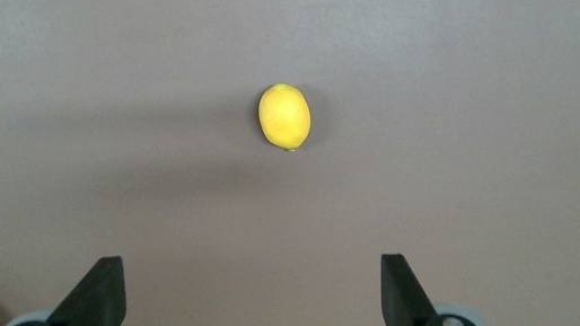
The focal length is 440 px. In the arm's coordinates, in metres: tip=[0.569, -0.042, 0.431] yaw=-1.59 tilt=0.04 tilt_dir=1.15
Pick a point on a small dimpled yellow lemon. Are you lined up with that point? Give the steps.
Small dimpled yellow lemon: pixel (284, 115)
Where the gripper would land: (283, 119)
Error right in the picture ≈ 0.002 m
Error up in the picture ≈ 0.004 m
Picture right, in the arm's axes = (cos(yaw), sin(yaw)) = (cos(-1.59), sin(-1.59)) = (-0.019, -1.000)
Picture up, in the arm's axes = (-sin(yaw), cos(yaw)) = (1.000, -0.019)
Move = error right × picture right + error up × picture up = 0.002 × (-0.019, -1.000) + 0.004 × (1.000, -0.019) = (0.004, -0.002) m
Goal = tip + move = (0.569, -0.042) + (0.004, -0.002) = (0.573, -0.044) m
Distance to move = √(0.004² + (-0.002)²) = 0.004 m
Lined up (within 0.02 m)? 0.004 < 0.02, so yes
